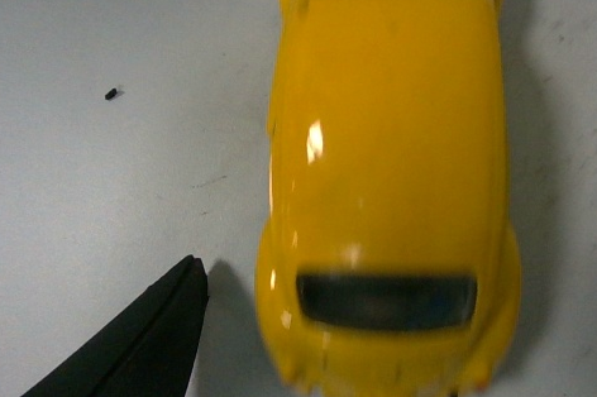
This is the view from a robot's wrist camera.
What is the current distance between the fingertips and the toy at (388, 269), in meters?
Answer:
0.028
